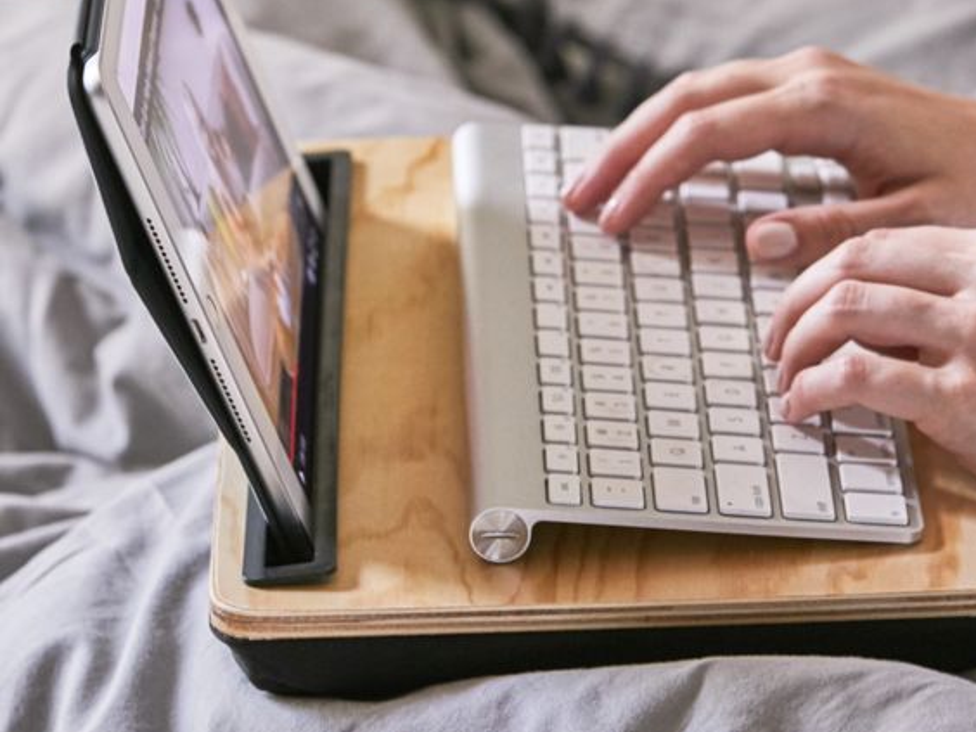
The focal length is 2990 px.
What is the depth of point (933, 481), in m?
0.959
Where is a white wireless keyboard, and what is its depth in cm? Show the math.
Pixel: (687, 366)
Endpoints: (520, 132), (819, 537)
Span in the image = √((819 - 520)² + (537 - 132)²) = 503 px
Physical span ≈ 16.7 cm
Distance = focal length × physical span / span in the image = 2990 × 16.7 / 503 = 99.3 cm
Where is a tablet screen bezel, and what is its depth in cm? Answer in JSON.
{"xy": [147, 170], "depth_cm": 85.1}
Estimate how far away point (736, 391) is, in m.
0.989
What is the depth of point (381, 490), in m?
0.956
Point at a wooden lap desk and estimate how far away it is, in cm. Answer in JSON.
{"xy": [565, 571], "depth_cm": 92.3}
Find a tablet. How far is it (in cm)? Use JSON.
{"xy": [205, 170], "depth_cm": 93.4}
